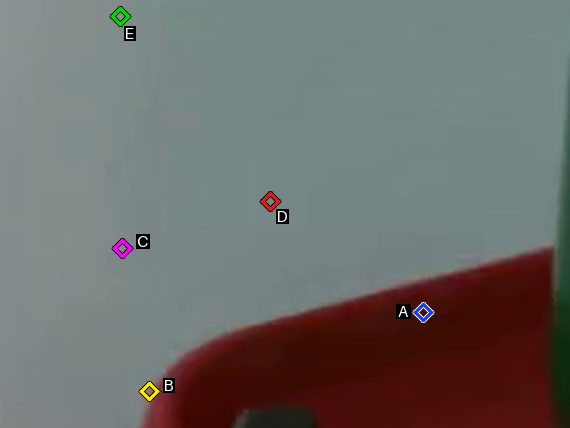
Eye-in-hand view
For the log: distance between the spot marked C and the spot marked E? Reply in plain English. It comes to 12.0 cm.
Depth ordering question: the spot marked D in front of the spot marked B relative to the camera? No
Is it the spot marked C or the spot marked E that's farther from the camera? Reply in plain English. The spot marked E, by depth.
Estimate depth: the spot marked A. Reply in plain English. The spot marked A sits about 28.6 cm away.
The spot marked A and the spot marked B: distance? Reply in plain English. roughly 6.1 cm
